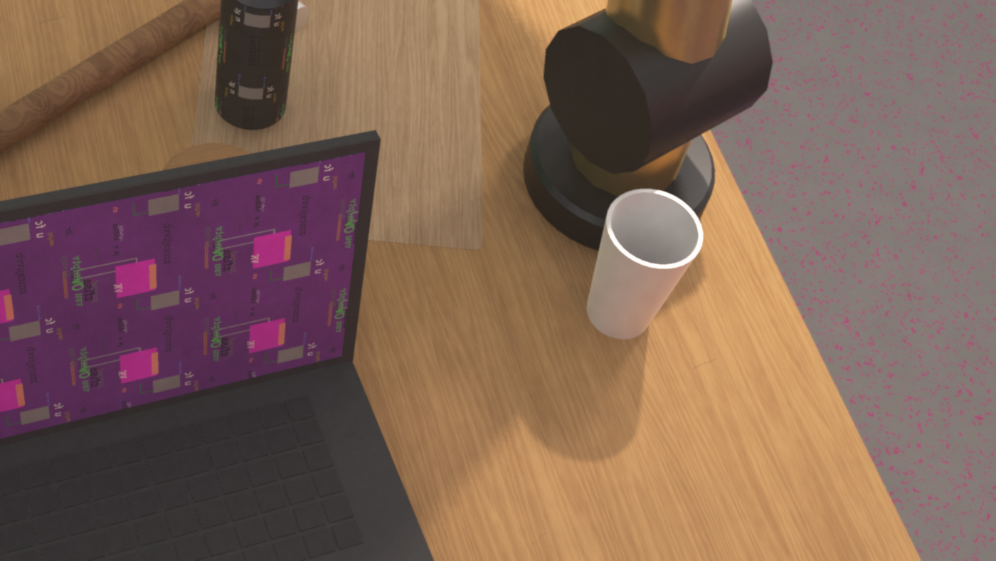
I need the actual distance from pixel (895, 389) to the cup at (631, 279), not the on-screen one. Give it in m. Number only.
Answer: 1.099
For the log: distance between pixel (312, 38) and pixel (29, 410) in m? Number only.
Answer: 0.411
Hey, which is nearer the camera, the cup at (631, 279) or pixel (935, 402)?
Answer: cup at (631, 279)
From this vantage point, how far off is pixel (121, 297) in m? Number only.
Answer: 0.931
More than 2 m between the camera and pixel (680, 132)? True or false?
Answer: false
How do pixel (784, 206) and pixel (29, 410) compare, which is closer to the camera?
Answer: pixel (29, 410)
So how far away from us is pixel (895, 389) in this picture in m? Number only.
Answer: 2.075
Please determine how far apart pixel (121, 297) and pixel (935, 402) are. Give it in m. Number only.
Answer: 1.396
